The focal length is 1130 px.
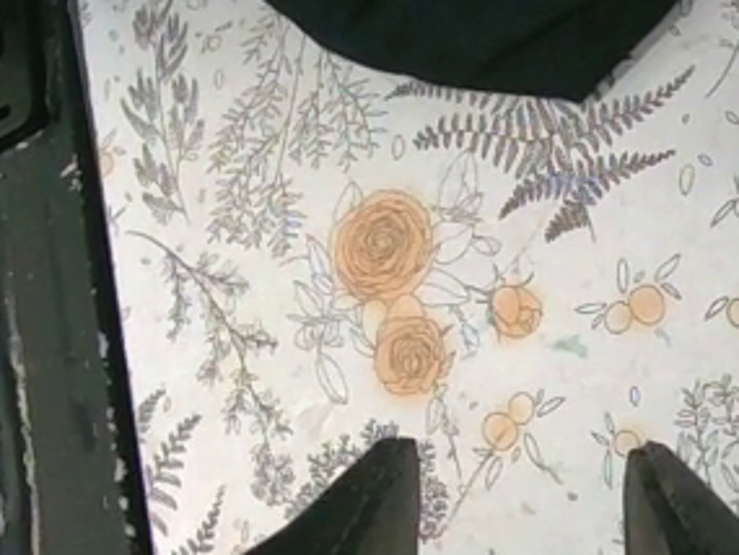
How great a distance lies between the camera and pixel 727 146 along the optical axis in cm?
33.7

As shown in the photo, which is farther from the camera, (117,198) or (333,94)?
(117,198)

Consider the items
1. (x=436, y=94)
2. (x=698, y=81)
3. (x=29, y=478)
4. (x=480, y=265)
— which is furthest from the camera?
(x=29, y=478)

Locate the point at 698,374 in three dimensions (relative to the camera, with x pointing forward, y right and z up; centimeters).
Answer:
(32.4, 9.8, -2.9)

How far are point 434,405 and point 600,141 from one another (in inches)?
4.00

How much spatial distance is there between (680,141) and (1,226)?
0.941 ft

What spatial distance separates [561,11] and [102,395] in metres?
0.223

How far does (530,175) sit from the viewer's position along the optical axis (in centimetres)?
37.0

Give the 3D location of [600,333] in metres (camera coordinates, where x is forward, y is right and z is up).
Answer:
(0.343, 0.072, -0.017)

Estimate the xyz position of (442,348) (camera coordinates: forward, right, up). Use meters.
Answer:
(0.371, 0.025, -0.024)

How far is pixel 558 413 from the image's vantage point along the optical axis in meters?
0.344

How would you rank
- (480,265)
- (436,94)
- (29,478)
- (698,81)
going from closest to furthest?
1. (698,81)
2. (480,265)
3. (436,94)
4. (29,478)

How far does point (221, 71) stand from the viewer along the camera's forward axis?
0.451m

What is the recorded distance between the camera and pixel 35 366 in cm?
46.0

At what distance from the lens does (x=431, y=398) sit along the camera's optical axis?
0.368 meters

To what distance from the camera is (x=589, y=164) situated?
360mm

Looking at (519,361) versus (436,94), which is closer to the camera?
(519,361)

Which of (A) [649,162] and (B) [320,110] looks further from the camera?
(B) [320,110]

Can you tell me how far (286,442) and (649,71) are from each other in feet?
0.573

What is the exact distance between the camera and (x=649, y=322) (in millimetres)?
336

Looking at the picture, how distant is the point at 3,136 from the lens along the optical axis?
1.610 ft

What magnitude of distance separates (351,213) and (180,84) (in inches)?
4.07

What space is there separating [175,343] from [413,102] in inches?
4.94
